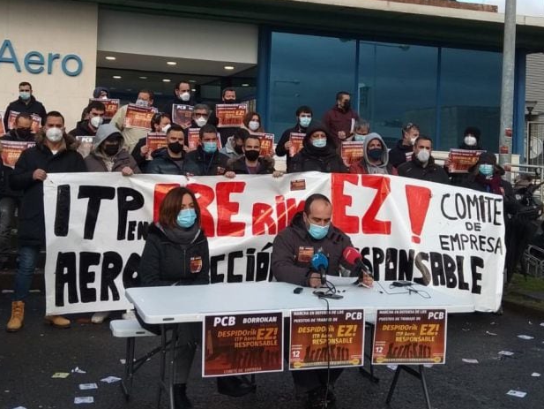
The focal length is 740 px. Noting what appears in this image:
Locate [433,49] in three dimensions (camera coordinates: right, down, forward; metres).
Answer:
(3.84, -3.68, 17.44)

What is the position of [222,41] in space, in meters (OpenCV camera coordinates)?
(-1.06, -3.49, 15.59)

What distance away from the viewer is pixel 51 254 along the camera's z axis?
6985 mm

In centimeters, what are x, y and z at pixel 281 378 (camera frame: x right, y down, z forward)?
(7, 136, 590)

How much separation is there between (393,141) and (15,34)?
8590 millimetres

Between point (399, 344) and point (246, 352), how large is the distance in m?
1.03

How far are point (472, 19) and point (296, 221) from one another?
11494 mm

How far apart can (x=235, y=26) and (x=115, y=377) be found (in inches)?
443

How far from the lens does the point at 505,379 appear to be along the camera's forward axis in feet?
19.9

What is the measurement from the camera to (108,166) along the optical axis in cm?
771

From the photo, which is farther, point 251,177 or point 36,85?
point 36,85

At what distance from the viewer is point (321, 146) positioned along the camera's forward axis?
8.41 metres

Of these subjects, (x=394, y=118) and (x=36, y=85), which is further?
(x=394, y=118)

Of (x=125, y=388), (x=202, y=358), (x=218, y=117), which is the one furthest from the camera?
(x=218, y=117)

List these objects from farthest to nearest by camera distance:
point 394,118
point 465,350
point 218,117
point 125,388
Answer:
point 394,118
point 218,117
point 465,350
point 125,388

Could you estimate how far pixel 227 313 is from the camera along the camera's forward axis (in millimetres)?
4261

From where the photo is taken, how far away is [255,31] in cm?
1586

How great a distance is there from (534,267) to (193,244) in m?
6.99

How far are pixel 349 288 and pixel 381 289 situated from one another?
0.76 ft

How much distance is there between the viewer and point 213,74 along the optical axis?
1701cm

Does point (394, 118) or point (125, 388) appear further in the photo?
point (394, 118)

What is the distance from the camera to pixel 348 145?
29.2 feet

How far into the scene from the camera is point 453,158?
29.6 feet
